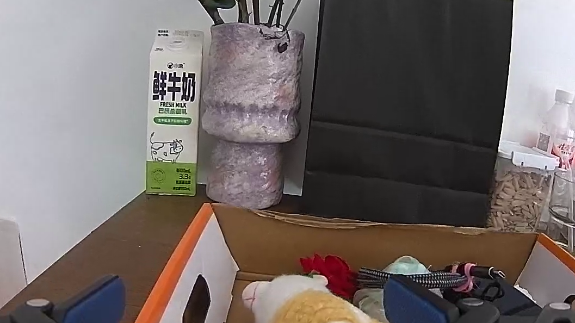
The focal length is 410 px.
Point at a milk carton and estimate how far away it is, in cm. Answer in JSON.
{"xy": [175, 55], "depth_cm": 53.2}
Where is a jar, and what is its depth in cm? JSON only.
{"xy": [523, 173], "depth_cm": 48.1}
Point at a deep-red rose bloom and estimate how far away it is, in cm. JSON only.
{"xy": [335, 269], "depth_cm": 31.5}
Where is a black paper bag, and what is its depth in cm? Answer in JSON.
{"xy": [410, 60], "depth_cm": 47.8}
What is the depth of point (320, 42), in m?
0.489
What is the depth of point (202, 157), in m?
0.597
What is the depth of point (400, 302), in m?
0.123
